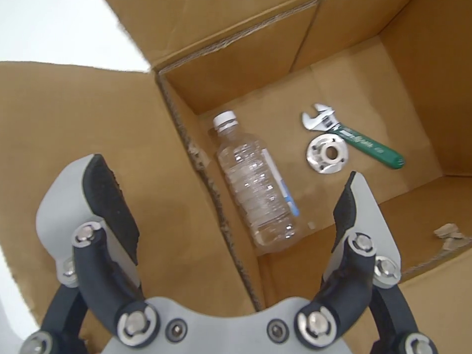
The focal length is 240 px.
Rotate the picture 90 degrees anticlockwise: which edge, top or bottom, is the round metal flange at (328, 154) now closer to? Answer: top
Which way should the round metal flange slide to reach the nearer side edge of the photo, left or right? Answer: right
